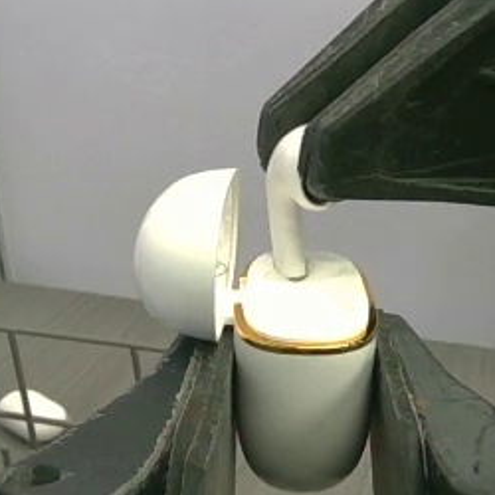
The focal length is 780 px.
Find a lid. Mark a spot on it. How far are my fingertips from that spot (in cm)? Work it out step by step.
Where the fingertips would meet: pixel (305, 329), depth ≈ 14.9 cm
Lid: pixel (187, 240), depth ≈ 11.3 cm
Ahead = object depth - fingertip depth = 11.3 - 14.9 = -3.6 cm
Right of the fingertips ≈ -1.6 cm
Down from the fingertips ≈ -1.7 cm
Total distance = sqrt(ahead^2 + right^2 + down^2) = sqrt((-3.6)^2 + (-1.6)^2 + (-1.7)^2) = 4.3 cm
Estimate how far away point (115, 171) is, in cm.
87.8
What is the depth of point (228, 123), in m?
0.822
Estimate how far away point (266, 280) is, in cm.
12.6
